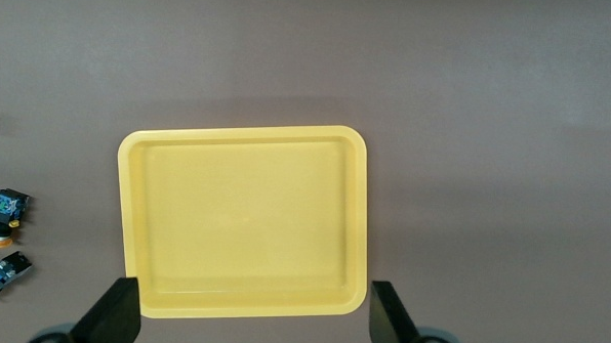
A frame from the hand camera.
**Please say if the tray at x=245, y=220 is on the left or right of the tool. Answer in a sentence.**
To grasp the tray at x=245, y=220, the jaws have to slide left.

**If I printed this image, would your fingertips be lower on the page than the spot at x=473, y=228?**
Yes.

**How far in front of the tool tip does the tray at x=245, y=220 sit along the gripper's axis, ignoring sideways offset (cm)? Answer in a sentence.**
The approach depth from the fingertips to the tray at x=245, y=220 is about 39.3 centimeters.

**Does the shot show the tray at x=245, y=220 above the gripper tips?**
Yes.

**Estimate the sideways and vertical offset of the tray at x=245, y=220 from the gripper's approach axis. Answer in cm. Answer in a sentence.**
The in-plane displacement from the gripper axis to the tray at x=245, y=220 amounts to 4.2 centimeters left and 9.3 centimeters down.

